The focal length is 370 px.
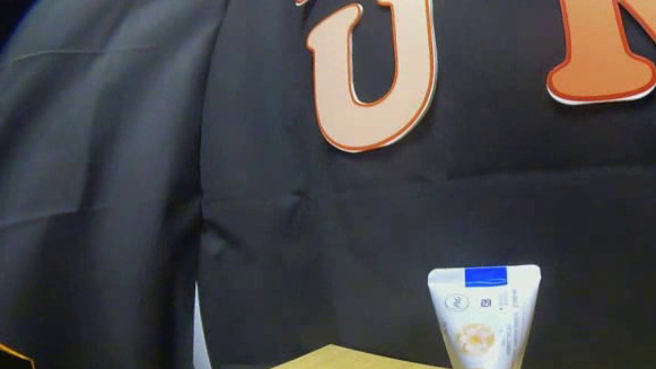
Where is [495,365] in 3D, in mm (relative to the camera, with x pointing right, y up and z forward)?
(55, -73, 104)

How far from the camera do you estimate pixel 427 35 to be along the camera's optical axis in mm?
460

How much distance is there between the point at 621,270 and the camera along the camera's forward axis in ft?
0.913

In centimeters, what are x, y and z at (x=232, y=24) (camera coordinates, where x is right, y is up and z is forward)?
(-26.1, 40.6, 74.0)

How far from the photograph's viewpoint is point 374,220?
0.534 metres

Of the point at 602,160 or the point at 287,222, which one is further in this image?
the point at 287,222

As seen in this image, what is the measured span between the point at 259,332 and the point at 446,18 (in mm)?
691

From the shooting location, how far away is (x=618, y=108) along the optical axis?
278mm

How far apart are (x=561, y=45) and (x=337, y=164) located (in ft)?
1.231

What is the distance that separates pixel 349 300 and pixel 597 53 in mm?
541

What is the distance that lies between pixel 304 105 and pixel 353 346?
47.4 centimetres

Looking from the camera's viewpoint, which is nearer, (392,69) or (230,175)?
(392,69)

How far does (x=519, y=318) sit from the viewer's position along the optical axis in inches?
4.18

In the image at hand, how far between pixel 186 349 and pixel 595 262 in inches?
32.81

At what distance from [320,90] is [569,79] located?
394 mm

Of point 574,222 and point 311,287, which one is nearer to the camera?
point 574,222

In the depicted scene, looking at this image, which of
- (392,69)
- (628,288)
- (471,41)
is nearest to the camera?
(628,288)

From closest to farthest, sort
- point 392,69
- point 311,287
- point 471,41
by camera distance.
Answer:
point 471,41 → point 392,69 → point 311,287

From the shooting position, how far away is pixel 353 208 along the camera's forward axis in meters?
0.560

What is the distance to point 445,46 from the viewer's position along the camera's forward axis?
1.468ft

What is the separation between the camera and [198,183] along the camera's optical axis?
73.9cm

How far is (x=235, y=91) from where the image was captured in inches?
27.51

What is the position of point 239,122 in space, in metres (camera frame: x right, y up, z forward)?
(-0.179, 0.135, 0.686)
